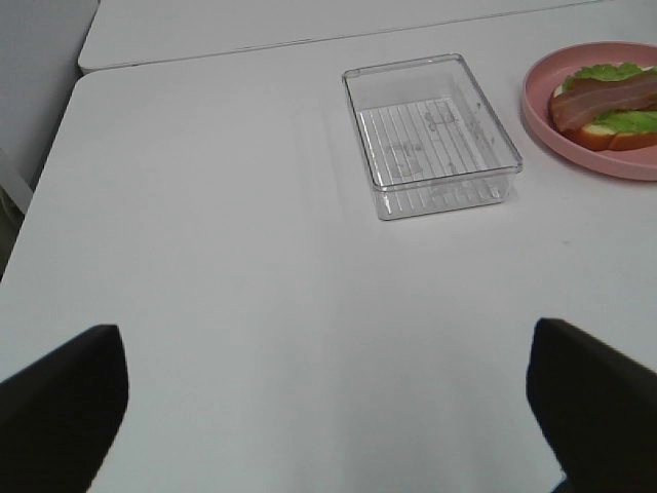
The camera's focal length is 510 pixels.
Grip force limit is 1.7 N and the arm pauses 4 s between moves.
- What's the camera's distance to the point at (x=634, y=258), in mm? A rough figure will do. Just the number.
= 426
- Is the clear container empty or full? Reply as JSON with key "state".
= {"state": "empty"}
- Does the point at (x=450, y=478) sit beyond the 500 millimetres mark from the camera? Write 1 for yes and 0 for no.
= 0
- What is the depth value of the point at (x=112, y=264), in mm? A rough figure will do. Just the number.
= 464
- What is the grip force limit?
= 1.7 N
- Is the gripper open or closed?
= Open
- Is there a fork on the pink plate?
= No
- Depth estimate for the tray near (x=431, y=134), please. (in mm) A rough figure will do. Just the number.
= 552
